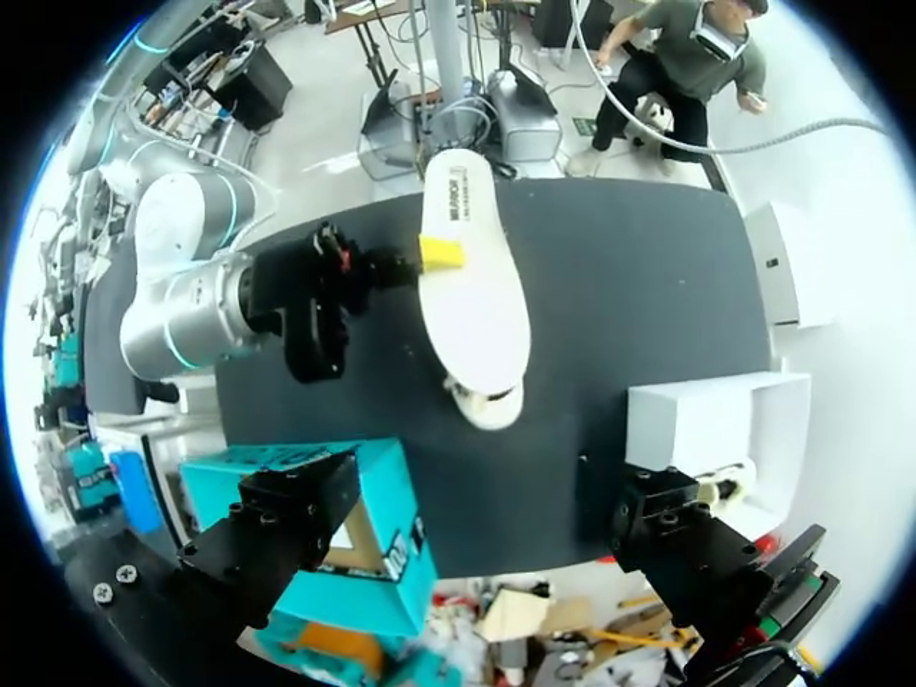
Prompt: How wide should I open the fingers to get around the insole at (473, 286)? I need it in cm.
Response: To fit around the insole at (473, 286), the fingers should spread 8.1 cm.

